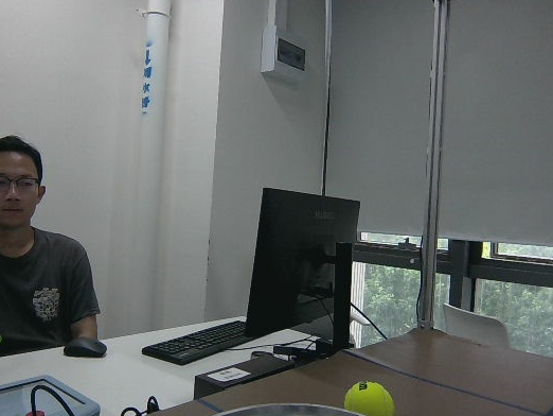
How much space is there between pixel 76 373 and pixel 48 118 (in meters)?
1.646

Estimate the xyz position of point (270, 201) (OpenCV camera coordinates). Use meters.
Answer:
(-0.012, -0.014, 1.024)

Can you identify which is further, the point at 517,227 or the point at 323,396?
the point at 517,227

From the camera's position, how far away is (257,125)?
2.615 metres

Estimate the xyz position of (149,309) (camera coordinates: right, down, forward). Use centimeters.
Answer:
(-66.3, 53.0, 255.0)

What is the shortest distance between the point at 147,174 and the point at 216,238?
1.608 ft

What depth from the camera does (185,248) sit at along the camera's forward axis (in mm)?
2457

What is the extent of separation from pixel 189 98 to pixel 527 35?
5.585ft

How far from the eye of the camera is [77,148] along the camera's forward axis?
2.486 m

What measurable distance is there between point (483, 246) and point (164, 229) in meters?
1.699

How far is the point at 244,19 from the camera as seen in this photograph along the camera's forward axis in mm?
2506

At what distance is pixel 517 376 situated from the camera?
98.5 centimetres

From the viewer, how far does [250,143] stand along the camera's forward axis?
8.455 ft

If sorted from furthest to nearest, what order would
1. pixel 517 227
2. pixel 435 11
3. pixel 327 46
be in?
1. pixel 327 46
2. pixel 517 227
3. pixel 435 11

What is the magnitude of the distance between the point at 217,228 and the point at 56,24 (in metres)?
1.269

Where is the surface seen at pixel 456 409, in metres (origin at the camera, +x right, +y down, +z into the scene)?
(0.287, 0.321, 0.795)

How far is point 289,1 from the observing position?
2.793 metres

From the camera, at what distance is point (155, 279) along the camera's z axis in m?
2.558

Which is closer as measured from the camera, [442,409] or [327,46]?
[442,409]

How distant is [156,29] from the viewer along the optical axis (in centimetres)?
246.6

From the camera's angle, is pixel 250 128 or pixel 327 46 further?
pixel 327 46

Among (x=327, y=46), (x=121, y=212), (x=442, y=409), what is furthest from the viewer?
(x=327, y=46)

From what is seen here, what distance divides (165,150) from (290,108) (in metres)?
0.760
